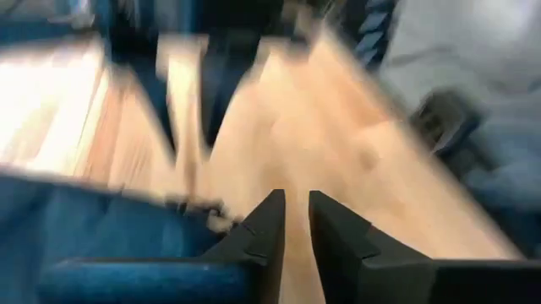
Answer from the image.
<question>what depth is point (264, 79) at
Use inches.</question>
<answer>About 15.8 inches</answer>
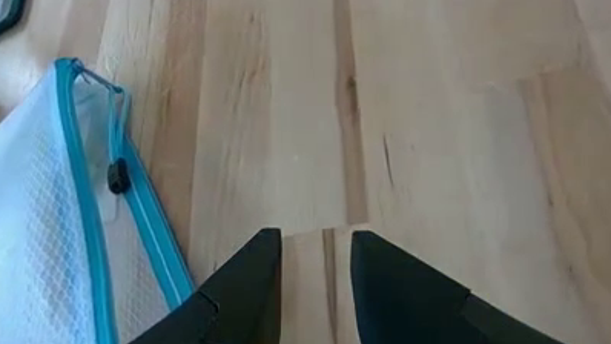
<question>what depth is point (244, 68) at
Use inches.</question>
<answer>About 10.5 inches</answer>
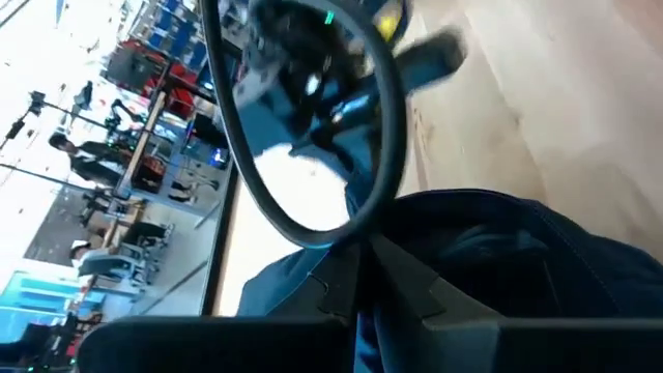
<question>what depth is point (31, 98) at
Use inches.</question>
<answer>About 144.7 inches</answer>
